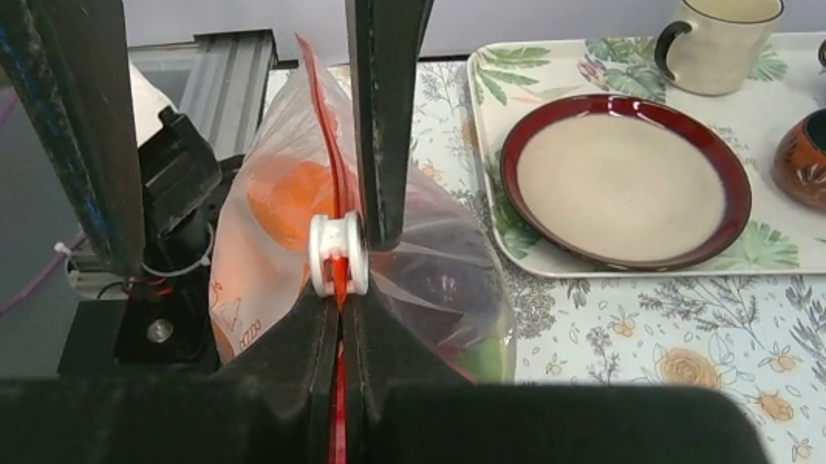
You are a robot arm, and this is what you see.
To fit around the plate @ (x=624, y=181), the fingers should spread 7.9 in.
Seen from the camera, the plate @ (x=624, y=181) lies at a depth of 20.8 in.
